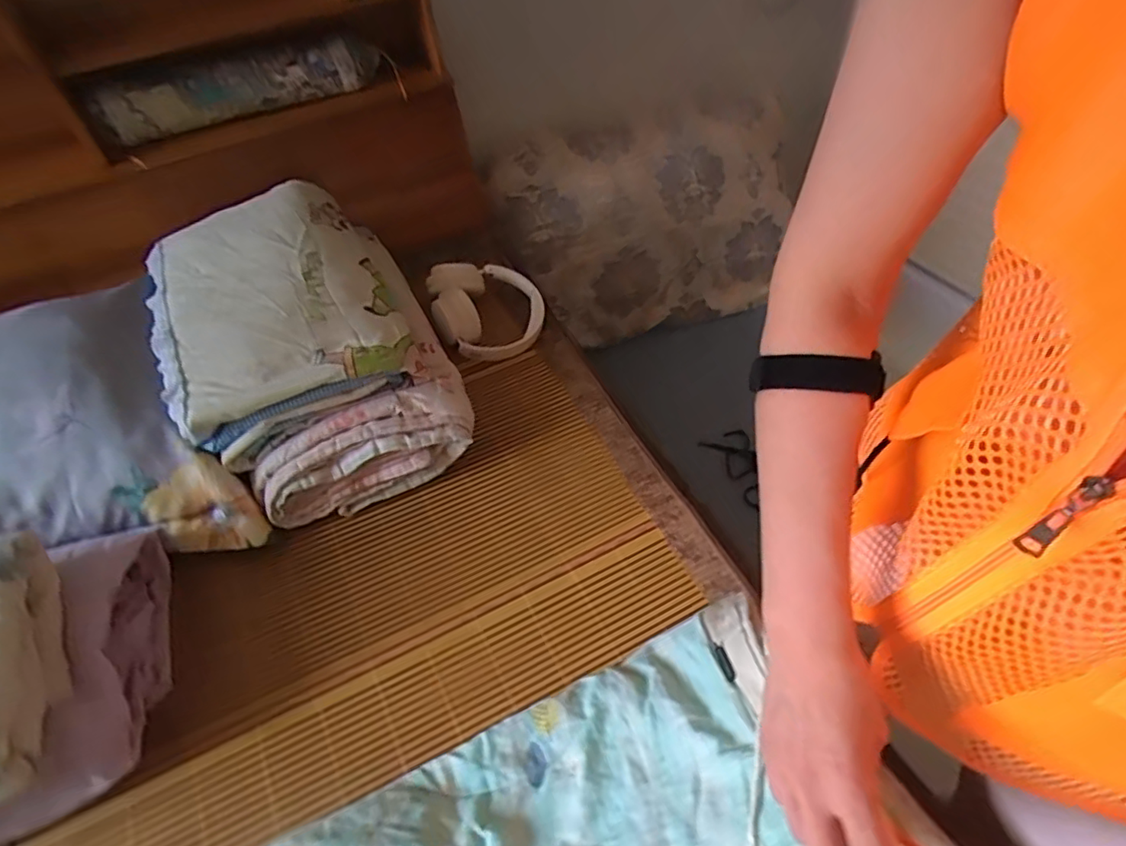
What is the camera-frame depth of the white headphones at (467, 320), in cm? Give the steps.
Opposite edges: (431, 312), (545, 312)
True size across the view: about 17.6 cm
Size in the image = 545 - 431 = 114 px
Focal length: about 600 px
Depth = focal length * true size / size in the image = 600 * 17.6 / 114 = 92.6 cm
